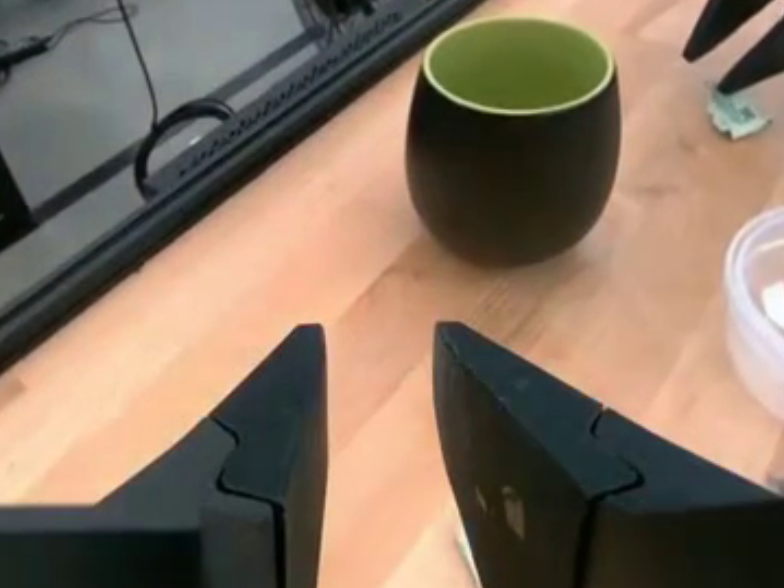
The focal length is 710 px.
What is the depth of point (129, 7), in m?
2.65
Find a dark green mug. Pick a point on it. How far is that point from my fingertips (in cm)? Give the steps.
Where the fingertips would meet: at (372, 345), depth ~ 11.0 cm
Dark green mug: at (516, 112), depth ~ 29.6 cm
Ahead = object depth - fingertip depth = 29.6 - 11.0 = 18.6 cm
Right of the fingertips ~ 7.8 cm
Down from the fingertips ~ -6.5 cm
Distance = sqrt(ahead**2 + right**2 + down**2) = sqrt(18.6**2 + 7.8**2 + (-6.5)**2) = 21.2 cm
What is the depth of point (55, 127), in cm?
211.0
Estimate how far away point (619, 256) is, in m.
0.37
